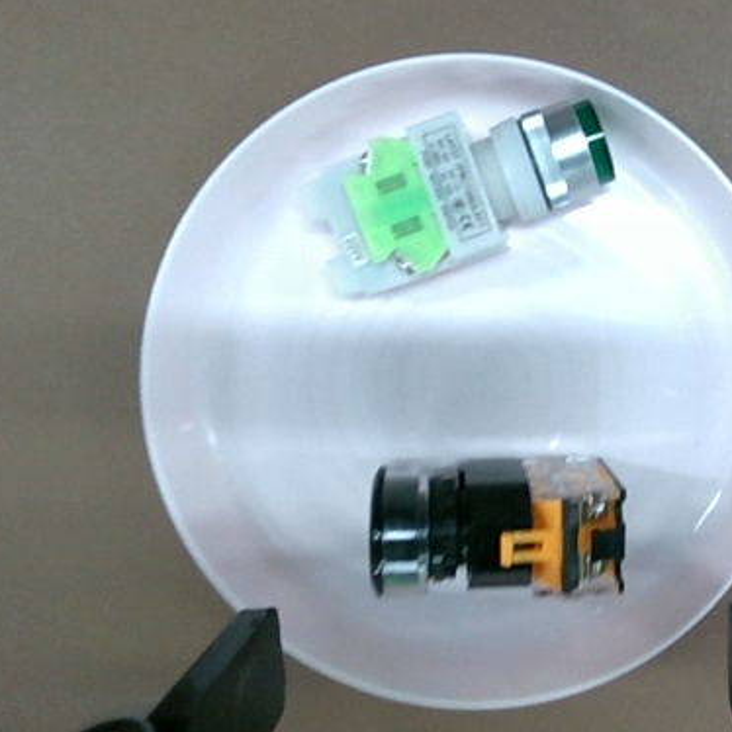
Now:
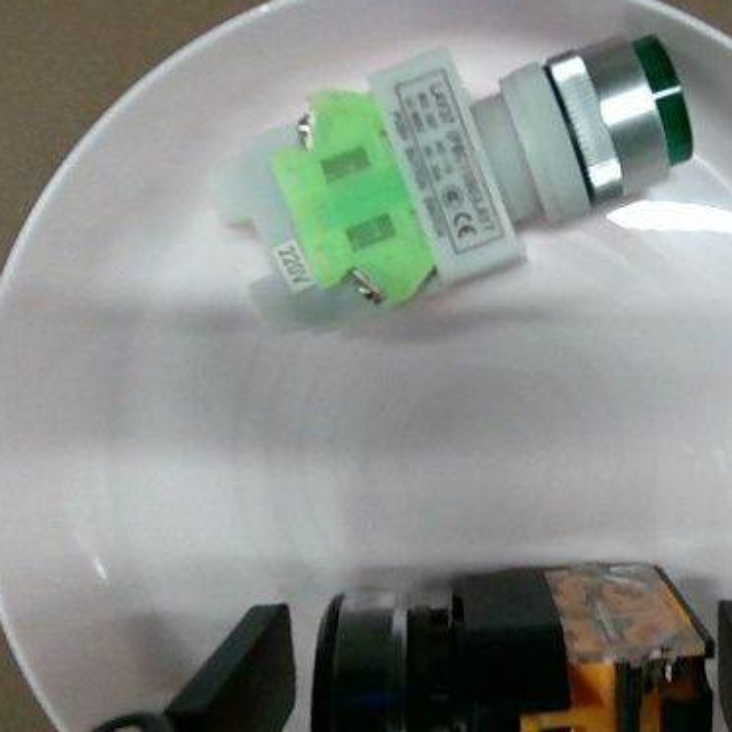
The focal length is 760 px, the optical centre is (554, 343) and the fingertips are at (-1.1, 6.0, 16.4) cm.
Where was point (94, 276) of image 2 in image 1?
[219, 257]
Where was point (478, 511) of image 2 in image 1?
[476, 419]
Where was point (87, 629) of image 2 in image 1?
[212, 496]
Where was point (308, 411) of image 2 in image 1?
[360, 350]
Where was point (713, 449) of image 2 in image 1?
[637, 378]
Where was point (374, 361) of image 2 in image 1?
[407, 315]
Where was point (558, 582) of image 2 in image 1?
[530, 464]
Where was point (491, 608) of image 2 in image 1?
[483, 473]
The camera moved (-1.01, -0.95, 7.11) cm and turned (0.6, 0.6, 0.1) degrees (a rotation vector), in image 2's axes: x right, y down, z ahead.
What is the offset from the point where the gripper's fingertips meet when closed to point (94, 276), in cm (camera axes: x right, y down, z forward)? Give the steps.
Match in image 1: (219, 257)
Lens distortion: small
Corrected for the turn = (219, 257) rotated by (-0.6, -0.6, -0.1) degrees = (210, 265)
Shift in x = 210 - 94 = 116 px
Pixels from centre = 210 - 554 = -344 px
Depth = (focal length * move right - pixels from centre * move ahead) / shift = (760 * (-1.01) - (-344) * 7.11) / 116 = (-767.6 - (-2445.84)) / 116 = 1678.24 / 116 = 14.5 cm
Right of the camera = (x - centre x) * depth / focal length = (94 - 554) * 14.5 / 760 = -8.8 cm
Down from the camera = (y - centre y) * depth / focal length = (276 - 343) * 14.5 / 760 = -1.3 cm
From the fingertips = (right, down, depth) - fingertips = (-8.8, -1.3, 14.5) - (-1.1, 6.0, 16.4) = (-7.7, -7.3, -1.9) cm
Between the fingers? no
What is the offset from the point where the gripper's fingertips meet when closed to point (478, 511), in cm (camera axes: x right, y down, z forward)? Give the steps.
Match in image 1: (476, 419)
Lens distortion: small
Corrected for the turn = (476, 419) rotated by (-0.6, -0.6, -0.1) degrees = (468, 427)
Shift in y = 427 - 511 = -84 px
Pixels from centre = 427 - 343 = 84 px
Depth = (focal length * move down - pixels from centre * move ahead) / shift = (760 * (-0.95) - 84 * 7.11) / (-84) = (-722 - 597.24) / (-84) = -1319.24 / (-84) = 15.7 cm
Right of the camera = (x - centre x) * depth / focal length = (478 - 554) * 15.7 / 760 = -1.6 cm
Down from the camera = (y - centre y) * depth / focal length = (511 - 343) * 15.7 / 760 = 3.5 cm
From the fingertips = (right, down, depth) - fingertips = (-1.6, 3.5, 15.7) - (-1.1, 6.0, 16.4) = (-0.5, -2.5, -0.7) cm
Between the fingers? no
